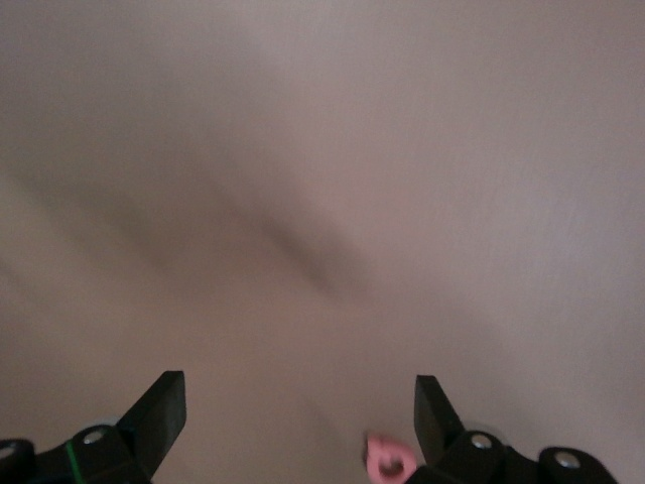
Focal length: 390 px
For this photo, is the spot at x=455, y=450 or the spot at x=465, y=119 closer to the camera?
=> The spot at x=455, y=450
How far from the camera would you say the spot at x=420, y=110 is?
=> Approx. 8.4 inches
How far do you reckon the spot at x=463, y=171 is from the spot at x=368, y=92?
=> Approx. 2.7 inches
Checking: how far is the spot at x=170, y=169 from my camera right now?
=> Approx. 9.4 inches
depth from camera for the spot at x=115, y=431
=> Approx. 4.3 inches
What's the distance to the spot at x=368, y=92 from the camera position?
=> Approx. 8.5 inches
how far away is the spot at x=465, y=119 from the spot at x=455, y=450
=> Approx. 6.7 inches
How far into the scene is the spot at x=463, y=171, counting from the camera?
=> Approx. 8.6 inches
